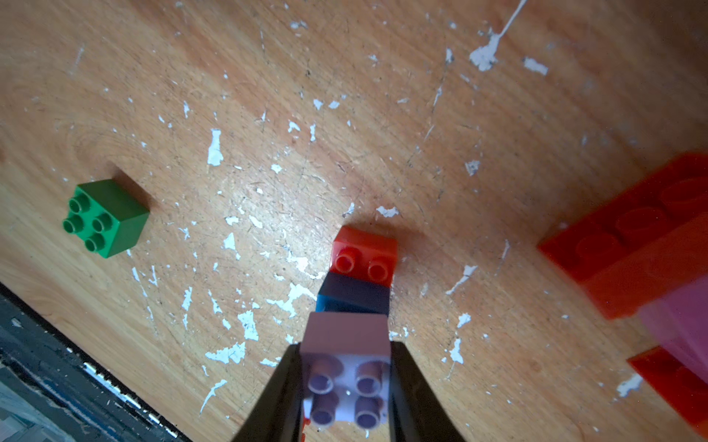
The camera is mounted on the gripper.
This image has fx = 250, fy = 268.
**Question:** If you pan a magnifier upward starting at the photo's bottom edge, which of the red brick at x=364, y=255 or the lilac squarish lego brick at x=346, y=382 does it pass over first? Answer in JSON.
**Answer:** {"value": "the lilac squarish lego brick"}

**Question:** If your eyes travel down the frame, which of the lilac squarish lego brick at x=346, y=382 or the blue brick at x=352, y=297 is the final one they meet? Answer in JSON.
**Answer:** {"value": "the lilac squarish lego brick"}

